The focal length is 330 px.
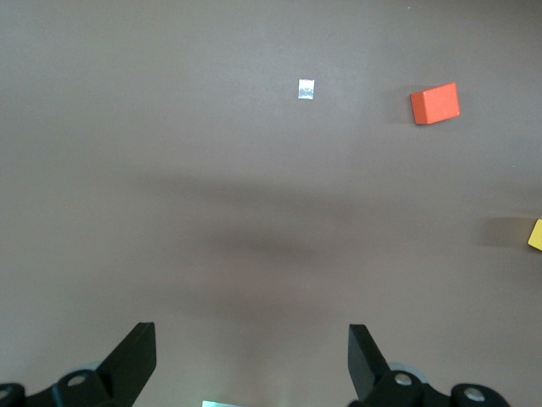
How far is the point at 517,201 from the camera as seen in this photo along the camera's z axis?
57.0cm

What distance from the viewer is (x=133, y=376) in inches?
5.05

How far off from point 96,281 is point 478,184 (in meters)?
0.714

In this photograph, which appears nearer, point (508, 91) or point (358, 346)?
point (358, 346)

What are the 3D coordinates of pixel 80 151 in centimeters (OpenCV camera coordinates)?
(-33.0, -9.5, 55.5)

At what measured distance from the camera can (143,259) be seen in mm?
603

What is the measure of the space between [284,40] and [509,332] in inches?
26.88

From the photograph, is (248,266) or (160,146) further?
(248,266)

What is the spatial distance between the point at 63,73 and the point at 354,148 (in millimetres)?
490

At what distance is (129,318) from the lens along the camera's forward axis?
0.634 metres

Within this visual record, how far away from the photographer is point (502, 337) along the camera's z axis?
0.636 meters

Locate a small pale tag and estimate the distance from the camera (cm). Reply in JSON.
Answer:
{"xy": [306, 89], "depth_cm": 52.7}

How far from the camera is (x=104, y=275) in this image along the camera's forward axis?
0.612 metres

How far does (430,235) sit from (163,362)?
0.574 metres

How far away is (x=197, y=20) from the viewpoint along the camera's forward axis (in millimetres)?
503

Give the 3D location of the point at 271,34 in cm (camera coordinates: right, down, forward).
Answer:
(-0.3, -26.8, 50.7)

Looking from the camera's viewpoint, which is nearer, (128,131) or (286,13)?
(286,13)

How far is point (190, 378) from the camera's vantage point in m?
0.668
